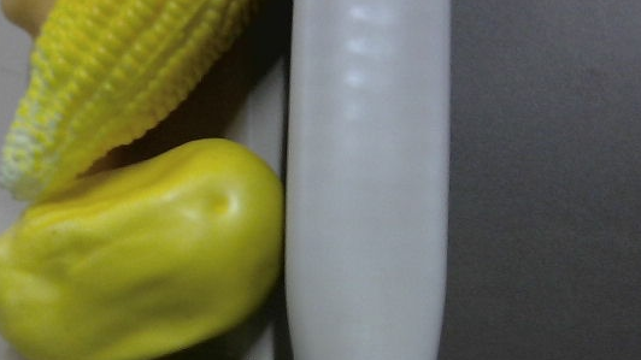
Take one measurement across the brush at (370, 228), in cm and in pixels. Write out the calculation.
Actual size ≈ 3.8 cm
Opposite edges: (287, 227), (447, 229)
Size in the image = √((447 − 287)² + (229 − 227)²) = 160 px
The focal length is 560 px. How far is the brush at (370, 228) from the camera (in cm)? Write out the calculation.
Depth = focal length × actual size / size in the image = 560 × 3.8 / 160 = 13.3 cm
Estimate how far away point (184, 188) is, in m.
0.143
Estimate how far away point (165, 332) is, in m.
0.155
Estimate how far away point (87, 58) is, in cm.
14.6
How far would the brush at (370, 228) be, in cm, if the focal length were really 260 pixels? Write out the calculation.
Depth = focal length × actual size / size in the image = 260 × 3.8 / 160 = 6.2 cm
